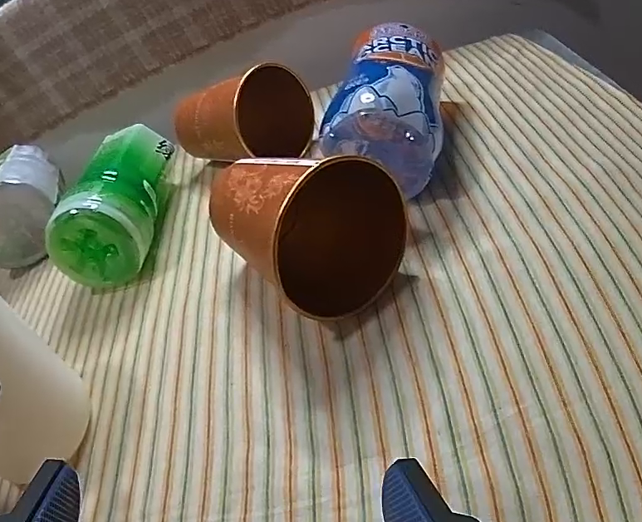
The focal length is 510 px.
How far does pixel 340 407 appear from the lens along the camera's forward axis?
204 millimetres

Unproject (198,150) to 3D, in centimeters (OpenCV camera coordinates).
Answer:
(-8.8, -8.2, 36.2)

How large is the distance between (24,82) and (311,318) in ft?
1.247

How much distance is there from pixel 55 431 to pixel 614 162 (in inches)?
13.02

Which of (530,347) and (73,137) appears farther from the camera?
(73,137)

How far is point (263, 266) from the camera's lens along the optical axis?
215mm

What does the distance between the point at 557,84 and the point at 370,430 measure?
0.285 m

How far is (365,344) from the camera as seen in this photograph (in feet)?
0.734

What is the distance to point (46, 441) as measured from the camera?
205 millimetres

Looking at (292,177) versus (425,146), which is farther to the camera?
(425,146)

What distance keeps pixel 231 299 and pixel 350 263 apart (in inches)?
2.68

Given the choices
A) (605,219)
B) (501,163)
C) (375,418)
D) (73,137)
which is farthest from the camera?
(73,137)

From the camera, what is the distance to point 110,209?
11.02 inches

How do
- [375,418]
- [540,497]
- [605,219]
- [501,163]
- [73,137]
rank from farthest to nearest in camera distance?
[73,137] > [501,163] > [605,219] > [375,418] > [540,497]

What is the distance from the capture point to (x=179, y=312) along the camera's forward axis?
277 millimetres

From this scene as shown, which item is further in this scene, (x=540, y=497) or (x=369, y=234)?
(x=369, y=234)

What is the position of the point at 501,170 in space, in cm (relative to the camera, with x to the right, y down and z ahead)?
(10.5, -5.4, 28.2)

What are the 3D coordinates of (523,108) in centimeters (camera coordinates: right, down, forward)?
(14.1, -10.6, 32.2)

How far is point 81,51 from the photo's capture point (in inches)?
16.00

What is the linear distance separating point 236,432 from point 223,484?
0.080 feet

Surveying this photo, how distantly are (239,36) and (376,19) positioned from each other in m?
0.127

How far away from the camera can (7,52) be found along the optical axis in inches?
15.26

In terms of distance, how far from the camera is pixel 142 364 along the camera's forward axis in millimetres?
256
